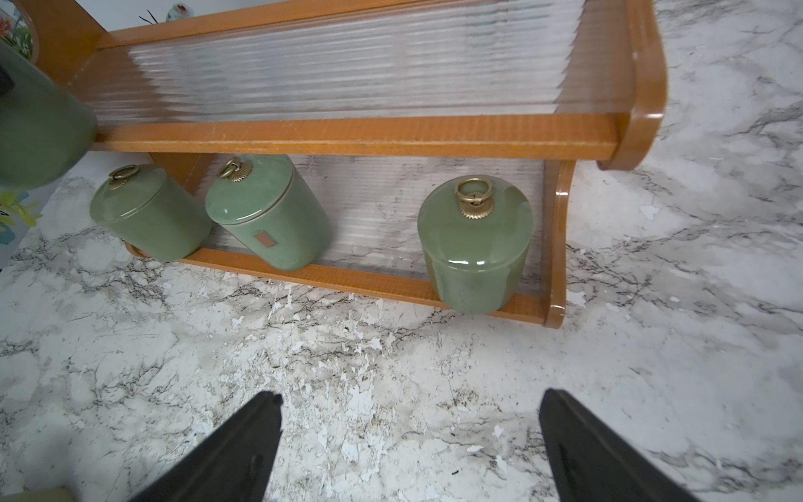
Q: How far does the arm still need to advance before the fingertips are even with the bottom-tier canister (centimeters)? A rough figure will do. Leave out the unit.
A: 9
Q: For a straight-on approach to the bottom-tier canister, what lateral and vertical repositioning does the gripper need first (centimeters)? A rough figure will do.
A: right: 4; up: 1
